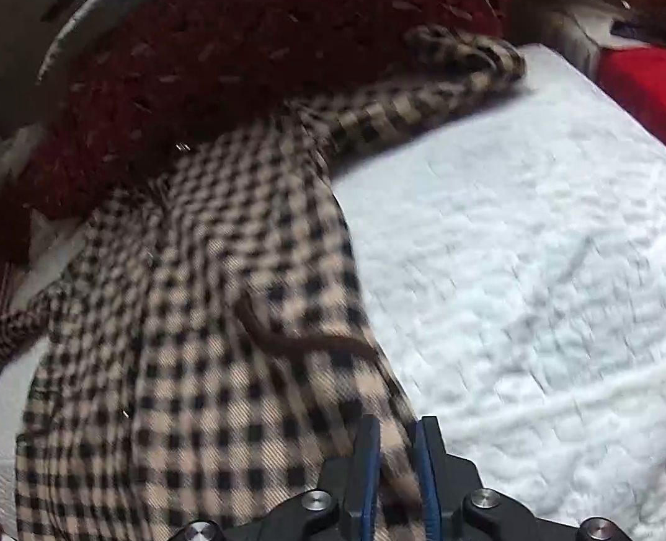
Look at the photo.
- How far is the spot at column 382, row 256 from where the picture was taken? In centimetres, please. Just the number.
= 28.4
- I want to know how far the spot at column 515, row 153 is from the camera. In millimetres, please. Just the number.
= 306
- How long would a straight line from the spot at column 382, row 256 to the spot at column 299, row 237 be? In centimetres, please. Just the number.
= 6.9
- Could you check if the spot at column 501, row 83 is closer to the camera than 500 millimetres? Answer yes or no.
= yes
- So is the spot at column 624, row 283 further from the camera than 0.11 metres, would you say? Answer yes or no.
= yes
